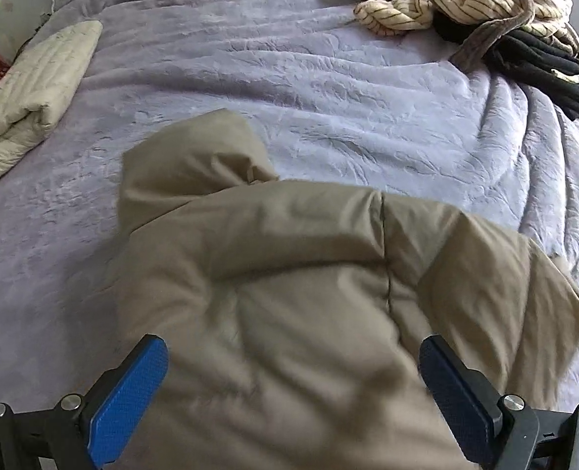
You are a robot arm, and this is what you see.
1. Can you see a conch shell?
No.
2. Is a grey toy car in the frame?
No.
